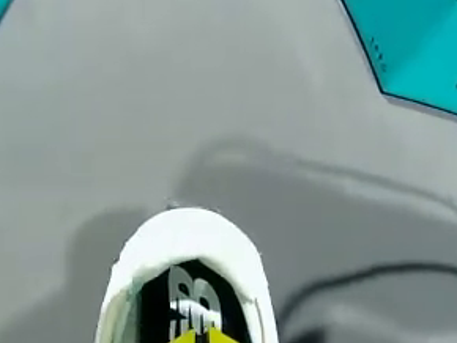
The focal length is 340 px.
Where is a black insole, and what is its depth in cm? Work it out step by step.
Location: (189, 296)
Endpoints: (138, 309), (239, 302)
Apparent span = √((239 − 138)² + (309 − 302)²) = 101 px
True span ≈ 3.9 cm
Distance from the camera = focal length × true span ÷ apparent span = 340 × 3.9 ÷ 101 = 13.1 cm
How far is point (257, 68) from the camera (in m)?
0.280
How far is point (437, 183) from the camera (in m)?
0.270
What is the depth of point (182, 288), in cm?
12.6
